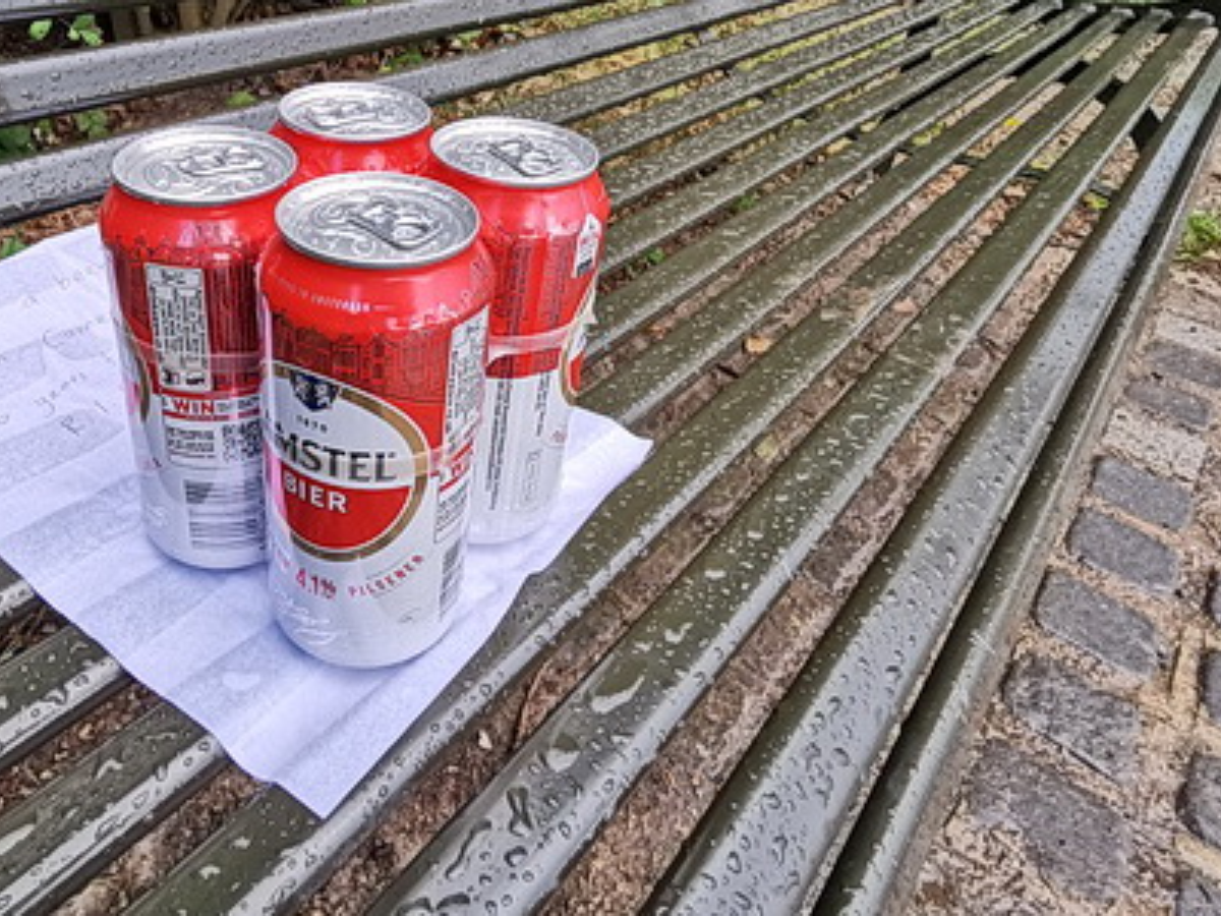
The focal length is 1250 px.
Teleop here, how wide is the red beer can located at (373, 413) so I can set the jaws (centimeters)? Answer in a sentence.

In reality, the red beer can located at (373, 413) is 6cm wide.

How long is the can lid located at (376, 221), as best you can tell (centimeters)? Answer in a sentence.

The longest side of the can lid located at (376, 221) is approximately 6cm.

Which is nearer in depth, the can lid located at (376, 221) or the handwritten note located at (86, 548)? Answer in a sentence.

The nearer to the camera, of the can lid located at (376, 221) and the handwritten note located at (86, 548), is the can lid.

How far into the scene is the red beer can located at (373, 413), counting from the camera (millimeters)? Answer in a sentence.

From the lens, the red beer can located at (373, 413) is about 353mm away.

